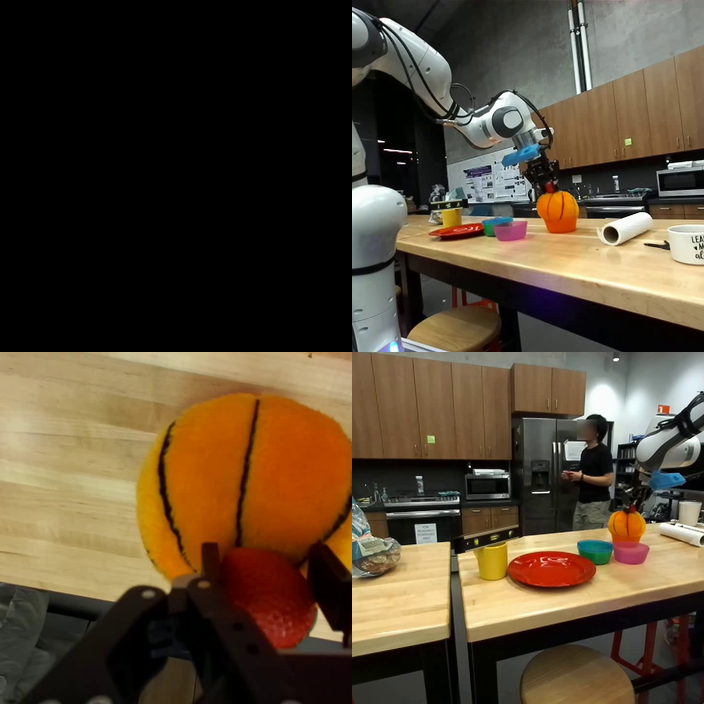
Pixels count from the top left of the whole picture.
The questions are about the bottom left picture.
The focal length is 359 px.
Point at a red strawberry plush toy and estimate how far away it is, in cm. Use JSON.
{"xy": [262, 591], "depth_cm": 14.2}
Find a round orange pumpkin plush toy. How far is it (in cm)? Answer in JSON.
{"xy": [245, 475], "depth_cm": 16.6}
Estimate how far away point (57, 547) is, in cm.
40.2
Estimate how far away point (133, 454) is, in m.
0.300
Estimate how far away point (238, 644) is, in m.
0.088
